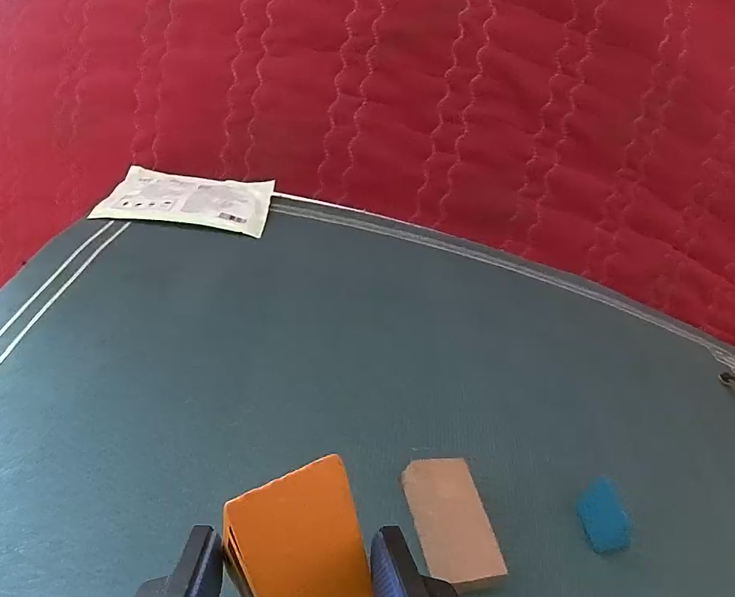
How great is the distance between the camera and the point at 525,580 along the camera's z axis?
17.5 centimetres

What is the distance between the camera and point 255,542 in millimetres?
92

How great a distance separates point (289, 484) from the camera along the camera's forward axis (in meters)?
0.098

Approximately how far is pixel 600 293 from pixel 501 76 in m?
0.242

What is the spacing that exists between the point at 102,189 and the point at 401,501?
1.522 feet

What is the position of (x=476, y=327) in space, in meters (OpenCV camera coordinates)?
(0.078, 0.019, 0.341)

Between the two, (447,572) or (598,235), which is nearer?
(447,572)

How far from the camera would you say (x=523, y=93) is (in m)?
0.435

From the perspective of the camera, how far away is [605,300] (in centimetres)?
47.1

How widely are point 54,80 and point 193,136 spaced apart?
0.185 meters

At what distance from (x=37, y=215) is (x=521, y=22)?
22.25 inches

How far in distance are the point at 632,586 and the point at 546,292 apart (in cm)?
29.0

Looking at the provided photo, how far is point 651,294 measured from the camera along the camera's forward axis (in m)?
0.511

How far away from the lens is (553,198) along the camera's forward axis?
1.569 ft

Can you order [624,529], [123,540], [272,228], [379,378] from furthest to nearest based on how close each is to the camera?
[272,228] > [379,378] > [624,529] > [123,540]

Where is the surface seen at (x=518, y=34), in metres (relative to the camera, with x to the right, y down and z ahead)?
(0.151, -0.263, 0.408)

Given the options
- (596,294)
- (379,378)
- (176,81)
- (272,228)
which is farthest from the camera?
(596,294)

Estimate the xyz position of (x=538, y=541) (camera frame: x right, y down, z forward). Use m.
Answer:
(0.083, 0.106, 0.195)

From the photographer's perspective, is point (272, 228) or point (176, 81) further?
point (176, 81)

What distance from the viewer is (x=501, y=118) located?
0.448 m

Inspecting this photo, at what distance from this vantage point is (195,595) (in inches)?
2.90

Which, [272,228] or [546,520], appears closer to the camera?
[546,520]

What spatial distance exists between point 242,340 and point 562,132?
38.2 cm
